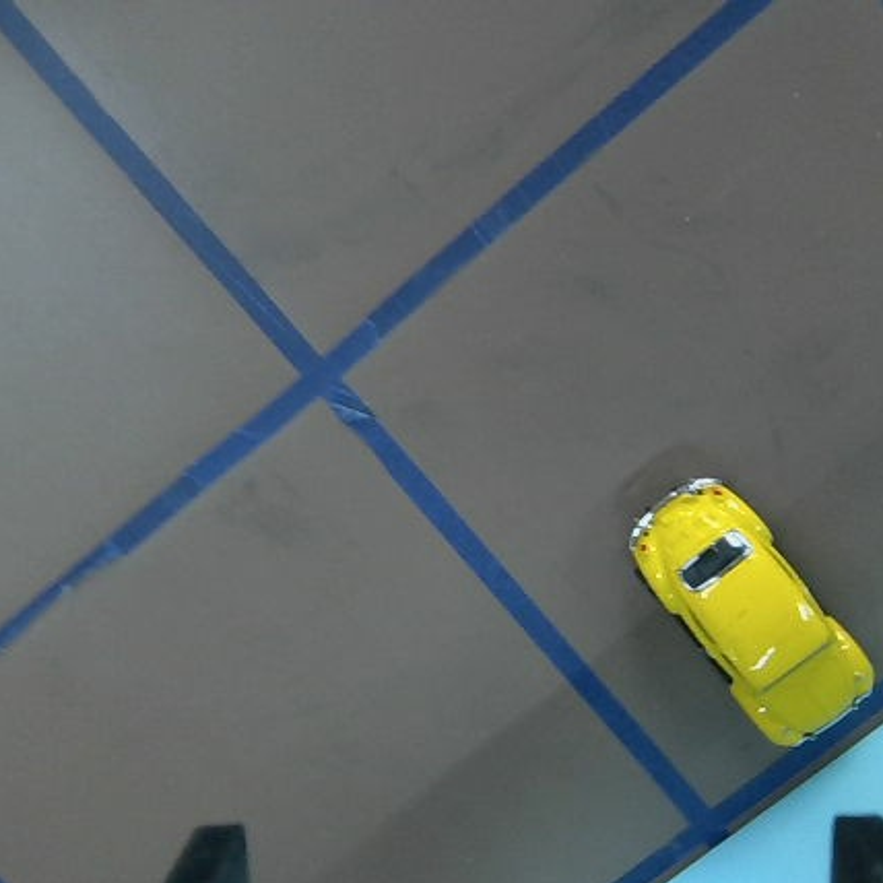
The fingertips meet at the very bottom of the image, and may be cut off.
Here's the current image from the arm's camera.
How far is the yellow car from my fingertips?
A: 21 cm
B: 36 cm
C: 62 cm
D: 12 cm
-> A
